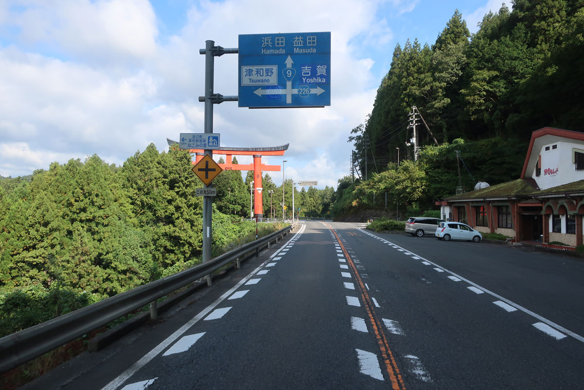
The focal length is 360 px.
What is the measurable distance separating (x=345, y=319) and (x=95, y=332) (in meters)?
3.98

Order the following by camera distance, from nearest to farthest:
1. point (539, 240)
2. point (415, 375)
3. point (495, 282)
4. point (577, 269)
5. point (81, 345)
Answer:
point (415, 375)
point (81, 345)
point (495, 282)
point (577, 269)
point (539, 240)

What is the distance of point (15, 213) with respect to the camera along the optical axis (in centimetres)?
2962

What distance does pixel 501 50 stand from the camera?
1750 inches

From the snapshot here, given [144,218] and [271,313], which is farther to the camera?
[144,218]

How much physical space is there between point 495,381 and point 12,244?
3466 centimetres

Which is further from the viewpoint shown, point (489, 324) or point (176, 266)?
point (176, 266)

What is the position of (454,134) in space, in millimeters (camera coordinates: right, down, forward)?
(24475, -9109, 53719)

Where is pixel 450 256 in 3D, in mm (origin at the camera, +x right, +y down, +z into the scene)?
(6962, 2684, 15703)

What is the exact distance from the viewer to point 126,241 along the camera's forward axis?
1371 inches

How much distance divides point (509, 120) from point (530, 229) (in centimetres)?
2045

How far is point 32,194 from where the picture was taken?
39.7 meters

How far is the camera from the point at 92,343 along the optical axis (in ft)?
14.7

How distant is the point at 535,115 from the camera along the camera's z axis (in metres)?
39.1

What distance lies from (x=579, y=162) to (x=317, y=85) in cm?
2005

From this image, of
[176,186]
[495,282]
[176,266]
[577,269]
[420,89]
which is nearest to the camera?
[495,282]

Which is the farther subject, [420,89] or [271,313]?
[420,89]

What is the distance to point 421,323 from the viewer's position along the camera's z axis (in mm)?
5664

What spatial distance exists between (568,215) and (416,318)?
63.0 ft

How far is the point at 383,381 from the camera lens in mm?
3592

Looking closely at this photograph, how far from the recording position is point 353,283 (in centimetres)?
899

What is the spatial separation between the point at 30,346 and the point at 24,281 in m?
31.1

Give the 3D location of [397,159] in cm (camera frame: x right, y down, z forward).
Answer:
(2109, -703, 7119)
